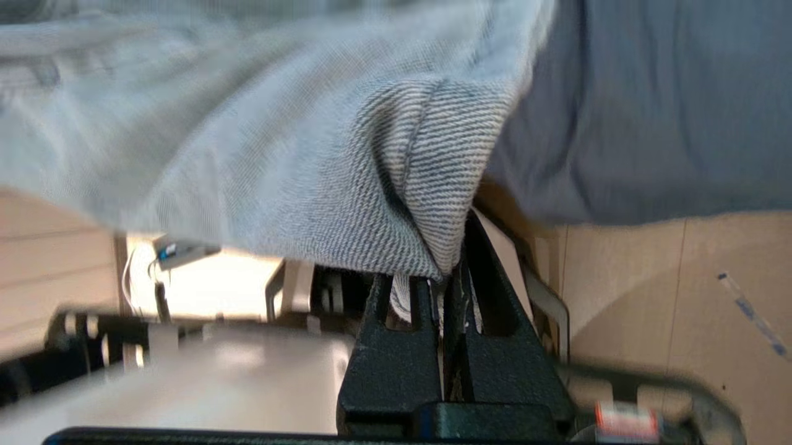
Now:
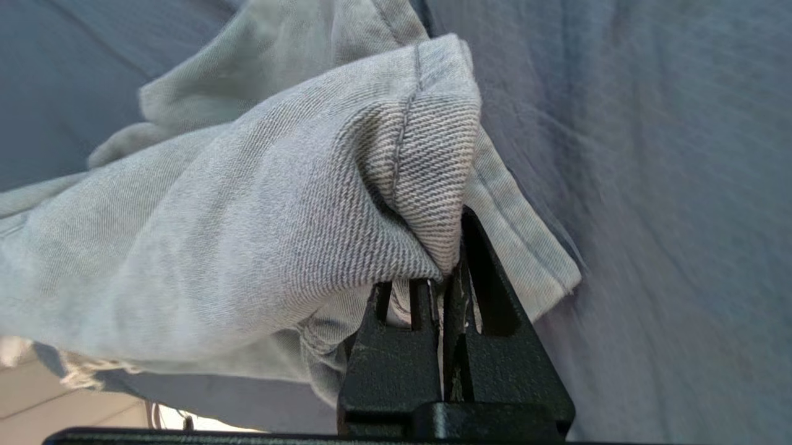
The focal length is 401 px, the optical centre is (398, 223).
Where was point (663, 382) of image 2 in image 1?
out of view
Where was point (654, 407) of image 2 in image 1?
out of view
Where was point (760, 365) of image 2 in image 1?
out of view
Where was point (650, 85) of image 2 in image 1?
out of view
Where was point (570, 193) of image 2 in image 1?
out of view
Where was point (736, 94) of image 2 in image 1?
out of view
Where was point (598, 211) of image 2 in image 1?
out of view
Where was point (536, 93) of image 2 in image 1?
out of view
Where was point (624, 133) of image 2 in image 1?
out of view
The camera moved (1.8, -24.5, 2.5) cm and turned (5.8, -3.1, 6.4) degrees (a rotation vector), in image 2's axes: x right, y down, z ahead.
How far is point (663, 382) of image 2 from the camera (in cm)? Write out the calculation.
Same point in image 1: out of view, so can't triangulate
Depth ≈ 21.7 cm
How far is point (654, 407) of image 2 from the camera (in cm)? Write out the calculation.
Same point in image 1: out of view, so can't triangulate
Depth ≈ 22.0 cm
